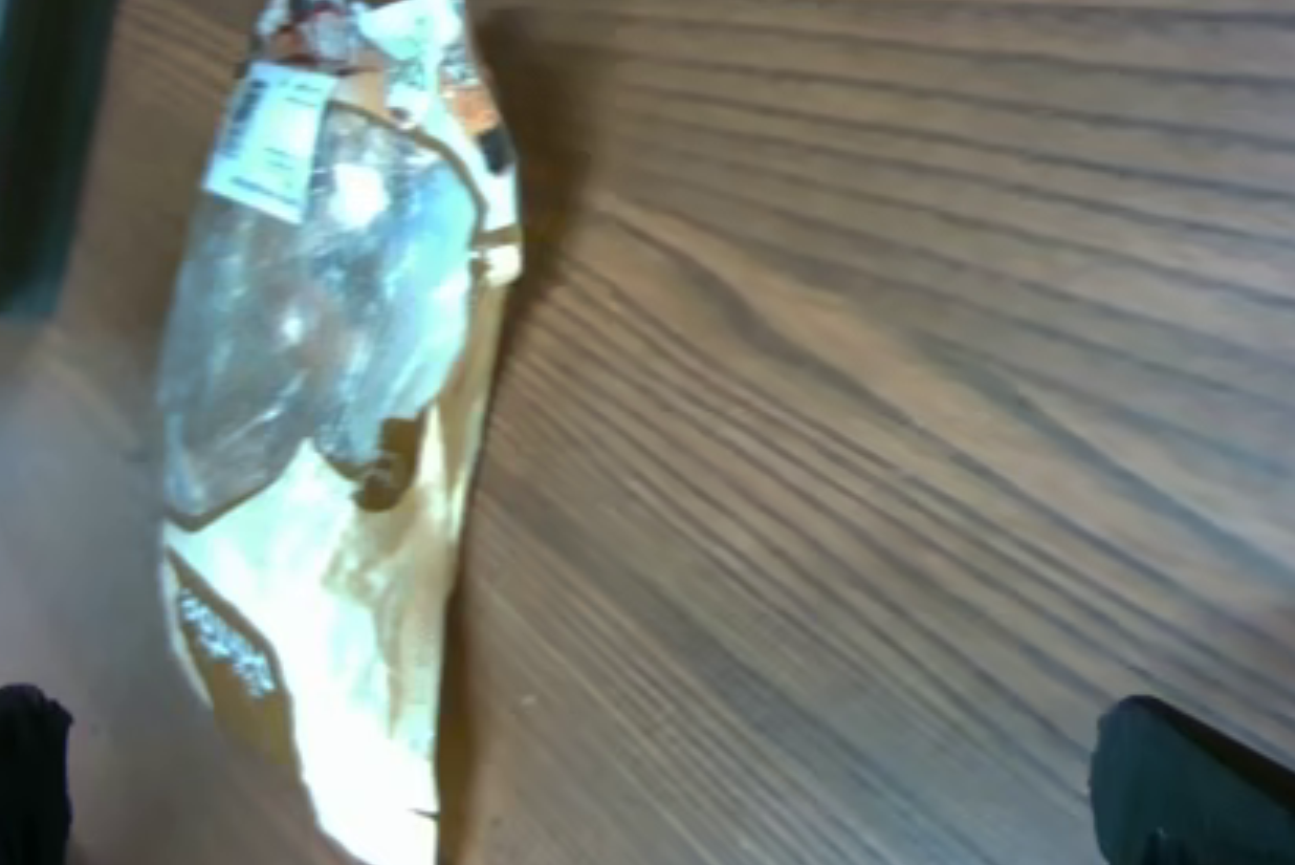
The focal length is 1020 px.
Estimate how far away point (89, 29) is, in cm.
43.1
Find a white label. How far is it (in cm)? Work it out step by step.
Location: (262, 158)
Opposite edges: (251, 206), (286, 68)
Size in the image = √((286 - 251)² + (206 - 68)²) = 142 px
Actual size ≈ 3.8 cm
Distance from the camera = focal length × actual size / size in the image = 1020 × 3.8 / 142 = 27.3 cm
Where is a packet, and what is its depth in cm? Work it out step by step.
Location: (347, 275)
Opposite edges: (278, 760), (383, 6)
Size in the image = √((383 - 278)² + (760 - 6)²) = 761 px
Actual size ≈ 19.7 cm
Distance from the camera = focal length × actual size / size in the image = 1020 × 19.7 / 761 = 26.4 cm
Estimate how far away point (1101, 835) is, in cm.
9.5
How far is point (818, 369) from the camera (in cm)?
19.3
